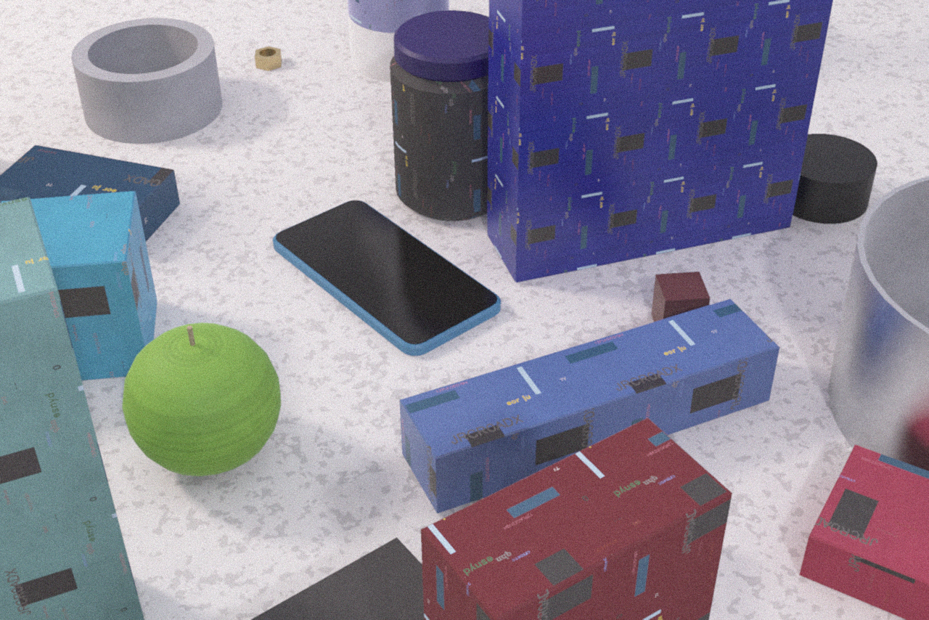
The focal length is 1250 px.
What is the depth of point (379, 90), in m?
0.92
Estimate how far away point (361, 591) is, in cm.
50.5
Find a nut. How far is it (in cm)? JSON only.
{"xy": [268, 58], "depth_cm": 94.3}
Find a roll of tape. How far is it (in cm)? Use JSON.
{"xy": [149, 95], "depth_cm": 84.3}
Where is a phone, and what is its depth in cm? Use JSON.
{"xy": [387, 276], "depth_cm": 73.0}
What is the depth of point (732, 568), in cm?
56.9
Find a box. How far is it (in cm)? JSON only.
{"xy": [583, 400], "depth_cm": 60.1}
